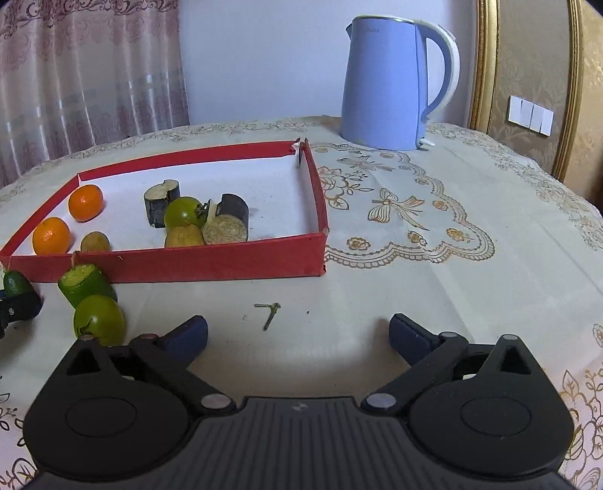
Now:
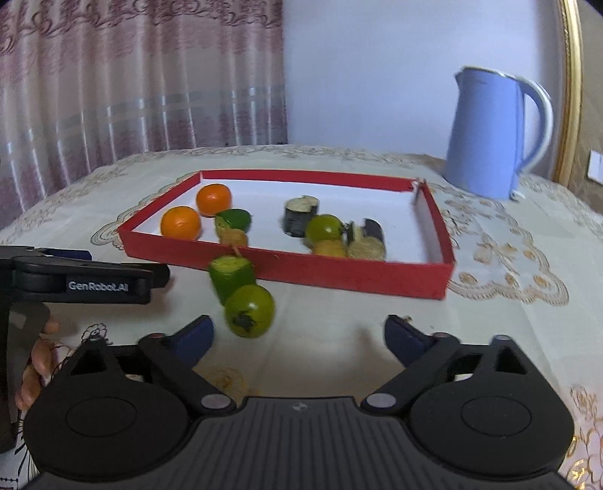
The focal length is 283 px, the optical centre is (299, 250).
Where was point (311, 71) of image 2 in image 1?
[208, 49]
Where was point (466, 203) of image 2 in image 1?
[363, 158]
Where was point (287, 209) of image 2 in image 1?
[146, 199]
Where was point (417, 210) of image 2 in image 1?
[300, 173]
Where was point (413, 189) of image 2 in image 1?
[295, 152]
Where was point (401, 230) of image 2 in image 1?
[279, 199]
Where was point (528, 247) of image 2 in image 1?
[439, 196]
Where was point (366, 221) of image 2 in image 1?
[223, 196]
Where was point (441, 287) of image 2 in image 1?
[317, 261]
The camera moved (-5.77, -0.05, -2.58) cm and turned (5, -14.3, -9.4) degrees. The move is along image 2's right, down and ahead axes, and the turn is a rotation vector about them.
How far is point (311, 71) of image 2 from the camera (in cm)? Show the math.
Same point in image 1: (208, 49)
Lens distortion: too large to triangulate
Depth ~ 112.9 cm
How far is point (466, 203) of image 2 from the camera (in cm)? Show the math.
Same point in image 1: (363, 158)
Lens distortion: too large to triangulate
Depth ~ 37.8 cm
